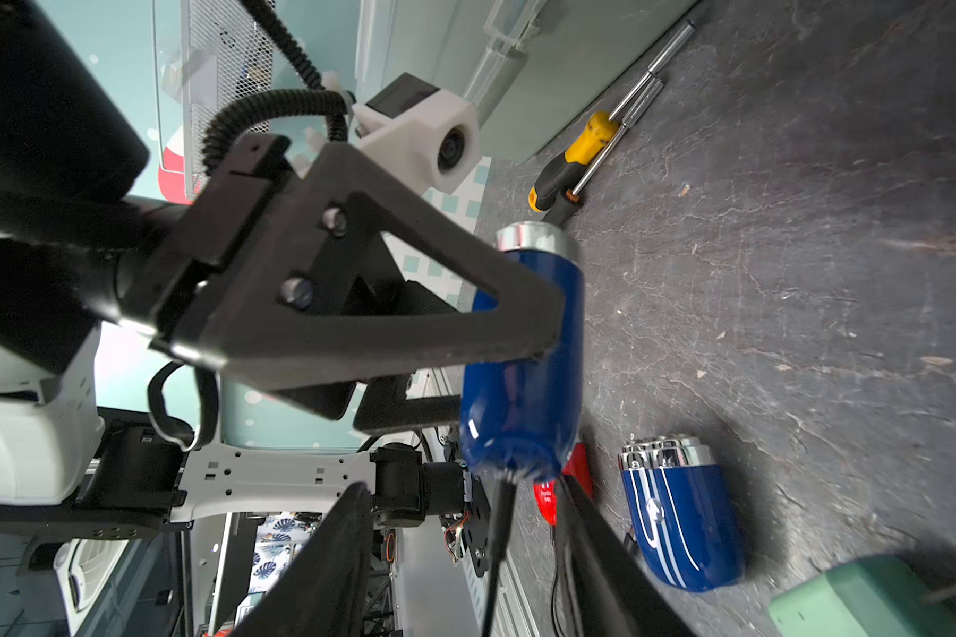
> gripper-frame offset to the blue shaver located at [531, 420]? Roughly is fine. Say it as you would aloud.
Right by two centimetres, up by two centimetres, forward by one centimetre.
